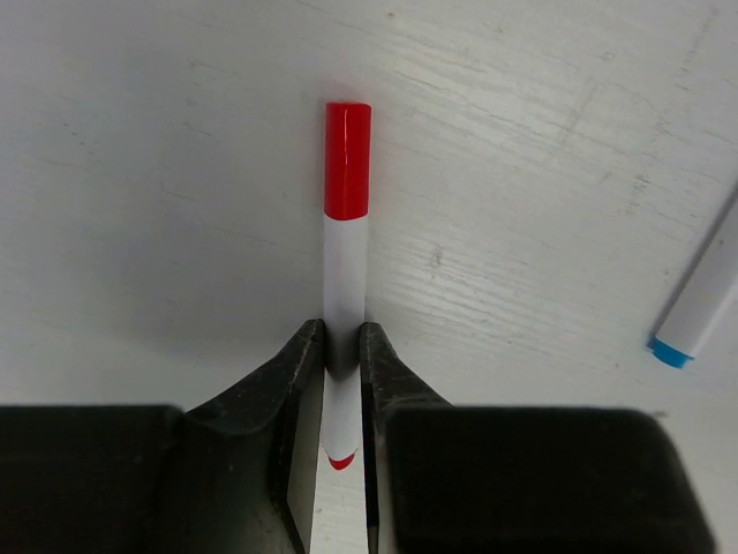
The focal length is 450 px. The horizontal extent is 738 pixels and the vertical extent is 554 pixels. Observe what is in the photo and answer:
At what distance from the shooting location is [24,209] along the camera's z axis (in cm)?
12.8

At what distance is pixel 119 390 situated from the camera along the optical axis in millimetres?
154

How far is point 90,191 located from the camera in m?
0.127

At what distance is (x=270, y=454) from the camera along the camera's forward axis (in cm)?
6.0

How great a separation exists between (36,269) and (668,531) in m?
0.159

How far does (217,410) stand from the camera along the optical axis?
0.076m

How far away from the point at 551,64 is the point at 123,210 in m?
0.127

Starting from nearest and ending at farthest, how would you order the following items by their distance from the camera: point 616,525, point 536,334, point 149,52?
point 616,525
point 149,52
point 536,334

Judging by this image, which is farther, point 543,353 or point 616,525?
point 543,353

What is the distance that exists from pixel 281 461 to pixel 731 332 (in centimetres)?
17.5

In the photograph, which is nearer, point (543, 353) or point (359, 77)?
point (359, 77)

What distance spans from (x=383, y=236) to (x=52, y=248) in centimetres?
9.8

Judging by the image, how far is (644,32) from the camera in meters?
0.121

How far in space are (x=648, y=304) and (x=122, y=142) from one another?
174 millimetres

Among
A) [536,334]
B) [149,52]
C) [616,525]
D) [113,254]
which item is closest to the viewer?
[616,525]

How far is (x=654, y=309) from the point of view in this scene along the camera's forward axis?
0.513 ft

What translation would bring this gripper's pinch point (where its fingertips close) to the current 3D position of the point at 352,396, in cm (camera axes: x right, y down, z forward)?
(0.3, 2.2, 0.3)

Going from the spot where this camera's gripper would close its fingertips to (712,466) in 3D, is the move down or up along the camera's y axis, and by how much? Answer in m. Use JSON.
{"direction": "down", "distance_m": 0.062}

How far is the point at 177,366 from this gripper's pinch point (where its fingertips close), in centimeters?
5.8

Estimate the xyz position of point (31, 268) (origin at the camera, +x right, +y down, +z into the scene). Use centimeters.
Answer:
(-9.9, -0.4, 13.5)

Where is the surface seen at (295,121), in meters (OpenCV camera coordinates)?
(-0.018, -0.044, 0.124)

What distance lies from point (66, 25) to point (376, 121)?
0.081 metres

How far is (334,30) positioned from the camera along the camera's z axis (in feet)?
0.379

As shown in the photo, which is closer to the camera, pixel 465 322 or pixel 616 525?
pixel 616 525

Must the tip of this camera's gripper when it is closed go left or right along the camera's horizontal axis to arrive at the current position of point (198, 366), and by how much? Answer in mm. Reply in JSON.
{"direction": "left", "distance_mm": 49}

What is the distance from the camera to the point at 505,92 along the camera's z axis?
0.125 metres

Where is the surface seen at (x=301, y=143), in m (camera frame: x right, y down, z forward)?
(-0.016, -0.038, 0.126)
